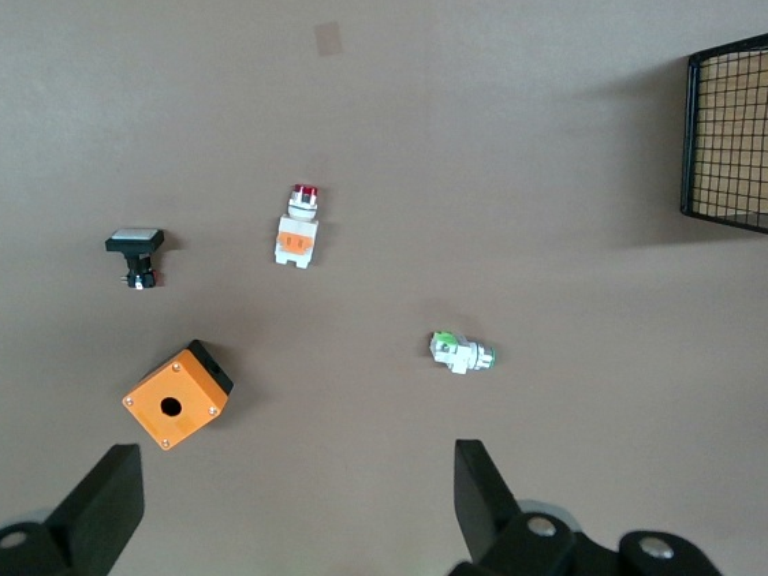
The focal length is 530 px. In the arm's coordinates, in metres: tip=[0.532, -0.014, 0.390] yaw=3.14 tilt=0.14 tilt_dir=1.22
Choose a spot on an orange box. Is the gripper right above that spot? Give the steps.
Orange box: pixel (183, 395)
Going straight down, the gripper lands at: (343, 228)
Gap right in the picture ≈ -0.163 m
Gap up in the picture ≈ -0.157 m
Picture right, in the arm's axes = (cos(yaw), sin(yaw)) = (cos(3.14), sin(3.14)) = (-1.000, 0.002)
Picture up, in the arm's axes = (-sin(yaw), cos(yaw)) = (-0.002, -1.000)
Move = gap right * picture right + gap up * picture up = -0.163 * (-1.000, 0.002) + (-0.157) * (-0.002, -1.000) = (0.163, 0.157) m
Goal = tip + move = (0.532, -0.014) + (0.163, 0.157) = (0.695, 0.143) m
Length of the move = sqrt(0.163^2 + 0.157^2) = 0.226 m
Lined up (within 0.02 m)? 0.226 >= 0.02, so no
